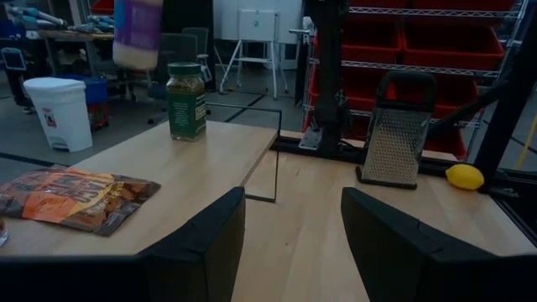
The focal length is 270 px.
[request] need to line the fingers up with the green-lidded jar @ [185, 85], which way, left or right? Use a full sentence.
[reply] The side of the gripper that the green-lidded jar @ [185, 85] is on is the left.
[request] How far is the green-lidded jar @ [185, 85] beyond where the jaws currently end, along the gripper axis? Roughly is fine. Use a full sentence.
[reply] Depth-wise, along the approach, the green-lidded jar @ [185, 85] lies in front of the fingers by 29 centimetres.
